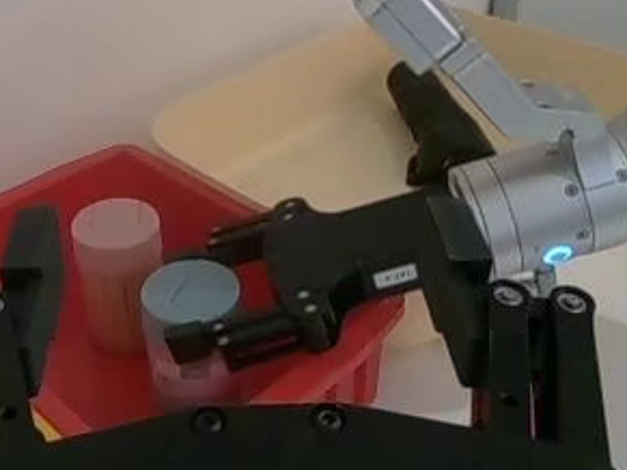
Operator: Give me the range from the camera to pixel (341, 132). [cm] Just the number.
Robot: 81.1
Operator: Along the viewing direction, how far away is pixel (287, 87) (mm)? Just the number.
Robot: 747
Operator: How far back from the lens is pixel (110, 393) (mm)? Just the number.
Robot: 510
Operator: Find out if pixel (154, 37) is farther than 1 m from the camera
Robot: no
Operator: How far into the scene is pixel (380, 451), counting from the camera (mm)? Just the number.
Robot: 127
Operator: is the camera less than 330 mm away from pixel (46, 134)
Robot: no
